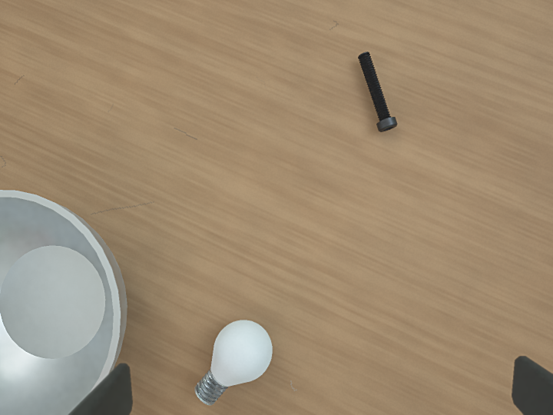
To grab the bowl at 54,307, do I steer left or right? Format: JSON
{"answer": "left"}
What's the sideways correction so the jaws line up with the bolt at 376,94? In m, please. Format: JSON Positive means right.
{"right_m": 0.037}
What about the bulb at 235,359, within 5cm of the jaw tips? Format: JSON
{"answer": false}
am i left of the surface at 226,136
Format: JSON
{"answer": false}
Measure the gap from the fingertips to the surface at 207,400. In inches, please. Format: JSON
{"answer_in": 4.0}
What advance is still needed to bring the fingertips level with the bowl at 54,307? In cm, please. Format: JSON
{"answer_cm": 10.1}
